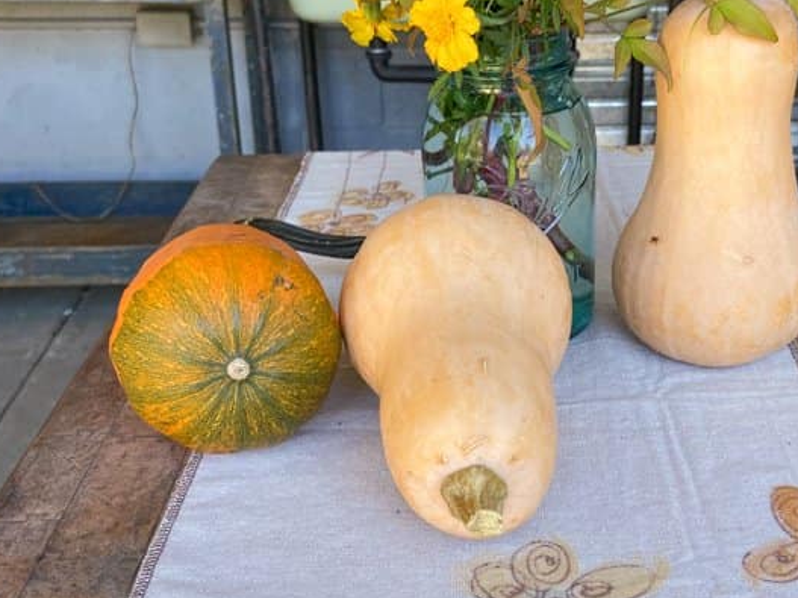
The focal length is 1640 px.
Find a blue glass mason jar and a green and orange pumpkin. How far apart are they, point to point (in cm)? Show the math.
Blue glass mason jar: pixel (517, 152), depth ≈ 99.2 cm
Green and orange pumpkin: pixel (226, 341), depth ≈ 90.6 cm
Gap across the image ≈ 19.7 cm
Depth gap = 99.2 - 90.6 = 8.6 cm
Straight-line distance = √(gap across the image² + depth gap²) = √(19.7² + 8.6²) = 21.5 cm
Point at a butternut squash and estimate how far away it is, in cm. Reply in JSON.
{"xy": [720, 199], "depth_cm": 99.2}
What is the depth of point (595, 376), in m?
1.029
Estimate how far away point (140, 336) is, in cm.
90.9
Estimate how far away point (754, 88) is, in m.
0.973
